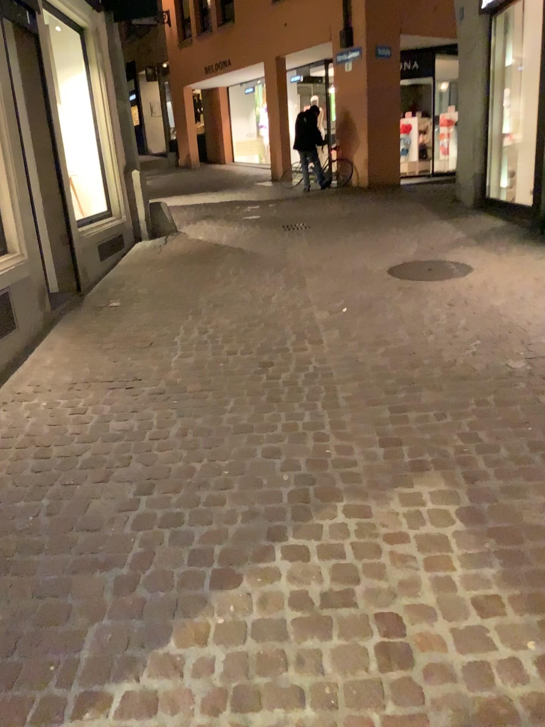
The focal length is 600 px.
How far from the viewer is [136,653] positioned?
5.50 ft

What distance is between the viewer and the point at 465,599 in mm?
1783

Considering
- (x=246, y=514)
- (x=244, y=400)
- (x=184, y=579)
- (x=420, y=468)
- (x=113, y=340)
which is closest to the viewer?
(x=184, y=579)

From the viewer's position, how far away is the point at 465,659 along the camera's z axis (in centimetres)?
159

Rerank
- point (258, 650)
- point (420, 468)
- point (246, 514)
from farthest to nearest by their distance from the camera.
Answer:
point (420, 468) > point (246, 514) > point (258, 650)

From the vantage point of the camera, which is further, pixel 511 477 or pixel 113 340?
pixel 113 340

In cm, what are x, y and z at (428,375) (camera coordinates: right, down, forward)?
(85, 10, 327)

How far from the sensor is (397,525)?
2.12m

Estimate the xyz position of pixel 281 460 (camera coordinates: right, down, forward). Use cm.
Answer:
(4, 45, 258)

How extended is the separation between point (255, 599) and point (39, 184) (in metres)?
3.83

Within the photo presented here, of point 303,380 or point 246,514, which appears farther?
point 303,380

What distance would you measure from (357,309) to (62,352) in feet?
6.84

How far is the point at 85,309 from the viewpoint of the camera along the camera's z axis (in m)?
4.87

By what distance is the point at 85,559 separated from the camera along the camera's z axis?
205 centimetres

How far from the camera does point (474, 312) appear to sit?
414cm

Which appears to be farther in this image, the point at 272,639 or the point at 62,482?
the point at 62,482

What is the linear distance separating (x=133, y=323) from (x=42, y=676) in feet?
10.0

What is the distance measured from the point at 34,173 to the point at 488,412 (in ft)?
11.8

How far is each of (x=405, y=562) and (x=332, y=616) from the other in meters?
0.33

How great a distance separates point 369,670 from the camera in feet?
5.19

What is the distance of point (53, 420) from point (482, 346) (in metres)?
2.44

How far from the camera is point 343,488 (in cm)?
236

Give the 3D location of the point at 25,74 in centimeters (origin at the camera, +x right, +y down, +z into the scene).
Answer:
(-176, -202, 432)
